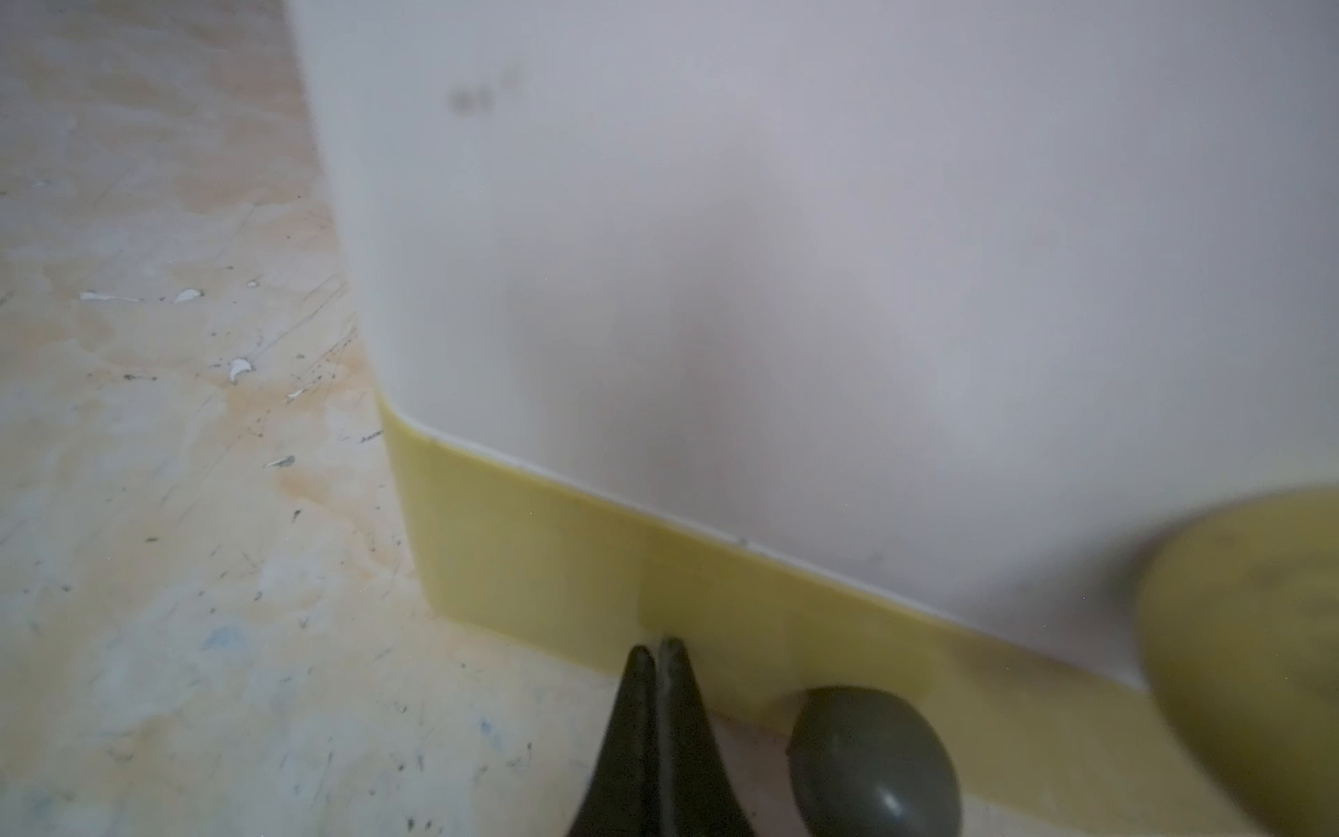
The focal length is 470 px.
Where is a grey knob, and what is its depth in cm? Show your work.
Location: (871, 762)
Edge pixels: (789, 761), (951, 761)
Apparent size = 951 - 789 = 162 px
Physical size ≈ 3.0 cm
Depth = focal length * physical size / apparent size = 470 * 3.0 / 162 = 8.7 cm
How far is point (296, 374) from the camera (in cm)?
14.6
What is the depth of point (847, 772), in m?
0.087
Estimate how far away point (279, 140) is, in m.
0.218
